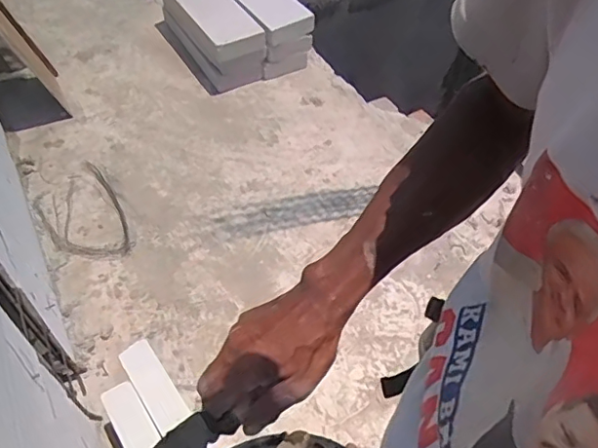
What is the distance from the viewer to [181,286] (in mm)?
1541

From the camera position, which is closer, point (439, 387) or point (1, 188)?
point (439, 387)

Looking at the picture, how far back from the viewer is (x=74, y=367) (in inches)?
54.30

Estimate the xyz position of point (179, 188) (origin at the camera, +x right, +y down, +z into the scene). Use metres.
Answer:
(-0.383, -0.114, 1.751)

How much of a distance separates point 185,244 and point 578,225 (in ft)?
4.73

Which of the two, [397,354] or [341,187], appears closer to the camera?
[397,354]

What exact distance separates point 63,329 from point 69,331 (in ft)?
0.05

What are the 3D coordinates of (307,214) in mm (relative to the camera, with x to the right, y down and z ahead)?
(26, -29, 1691)

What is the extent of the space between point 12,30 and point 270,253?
1232mm

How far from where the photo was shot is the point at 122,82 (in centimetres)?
205.4

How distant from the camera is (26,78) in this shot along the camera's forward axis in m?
2.15

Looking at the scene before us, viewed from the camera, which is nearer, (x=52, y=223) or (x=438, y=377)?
(x=438, y=377)

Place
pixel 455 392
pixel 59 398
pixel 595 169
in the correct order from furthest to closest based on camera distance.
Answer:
1. pixel 59 398
2. pixel 455 392
3. pixel 595 169

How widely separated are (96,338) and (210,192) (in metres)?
0.56

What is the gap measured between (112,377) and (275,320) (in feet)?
3.62

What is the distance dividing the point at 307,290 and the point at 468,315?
0.458 feet

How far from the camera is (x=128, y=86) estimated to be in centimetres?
202.6

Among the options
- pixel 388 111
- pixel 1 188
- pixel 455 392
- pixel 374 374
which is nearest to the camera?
pixel 455 392

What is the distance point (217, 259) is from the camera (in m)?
1.59

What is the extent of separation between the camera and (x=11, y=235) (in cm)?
162.0

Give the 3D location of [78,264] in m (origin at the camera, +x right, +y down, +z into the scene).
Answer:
(-0.652, 0.120, 1.602)

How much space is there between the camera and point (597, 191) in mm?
233

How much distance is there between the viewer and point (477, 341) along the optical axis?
36.2 cm
